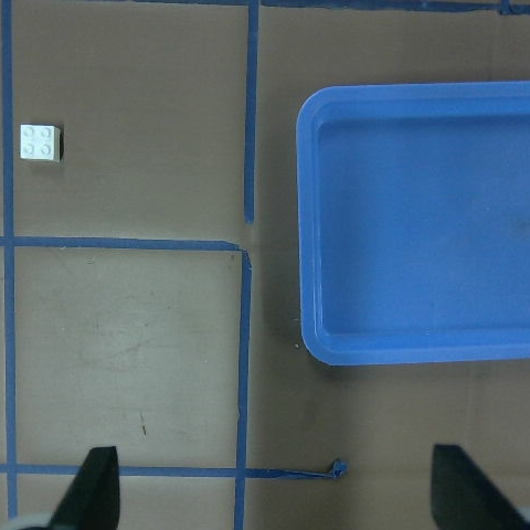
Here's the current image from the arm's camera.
Query: how far the block at column 42, row 142 from gripper fingers
I need it in inches.
Result: 16.9 inches
